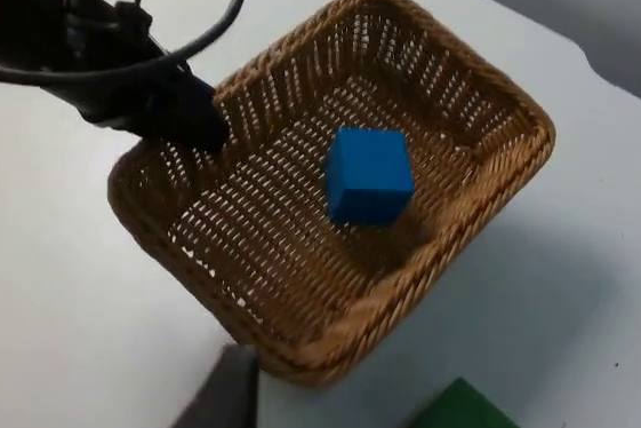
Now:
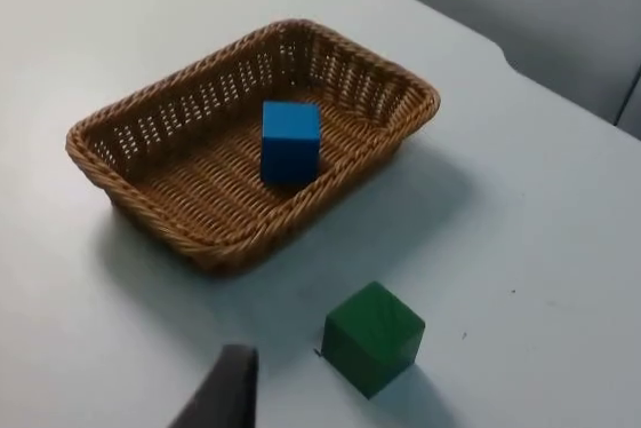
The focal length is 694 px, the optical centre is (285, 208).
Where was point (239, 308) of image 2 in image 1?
[308, 398]
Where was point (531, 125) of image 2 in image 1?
[625, 148]
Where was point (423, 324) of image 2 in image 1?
out of view
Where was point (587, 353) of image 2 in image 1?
out of view
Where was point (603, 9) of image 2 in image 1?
out of view
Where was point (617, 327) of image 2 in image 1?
out of view
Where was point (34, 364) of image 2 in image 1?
out of view
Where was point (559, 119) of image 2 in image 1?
out of view
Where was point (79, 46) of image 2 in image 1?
hidden
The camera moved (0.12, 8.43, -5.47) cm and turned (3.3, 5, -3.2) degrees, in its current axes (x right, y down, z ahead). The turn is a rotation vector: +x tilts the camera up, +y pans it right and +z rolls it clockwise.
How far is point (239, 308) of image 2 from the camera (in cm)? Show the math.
Same point in image 1: (308, 398)
Lens distortion: small
Without the rotation = (308, 398) rotated by (-3.3, -5, 3.2) degrees = (235, 441)
Disparity in y = 441 - 308 = 133 px
Pixels from centre = 441 - 208 = 233 px
Depth = (focal length × move down - pixels from centre × move ahead) / disparity = (694 × 8.43 - 233 × (-5.47)) / 133 = (5850.42 - (-1274.51)) / 133 = 7124.93 / 133 = 53.6 cm
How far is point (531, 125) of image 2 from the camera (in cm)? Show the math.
Same point in image 1: (625, 148)
Lens distortion: small
Without the rotation = (625, 148) rotated by (-3.3, -5, 3.2) degrees = (554, 206)
Disparity in y = 206 - 125 = 81 px
Pixels from centre = 206 - 208 = -2 px
Depth = (focal length × move down - pixels from centre × move ahead) / disparity = (694 × 8.43 - (-2) × (-5.47)) / 81 = (5850.42 - 10.94) / 81 = 5839.48 / 81 = 72.1 cm
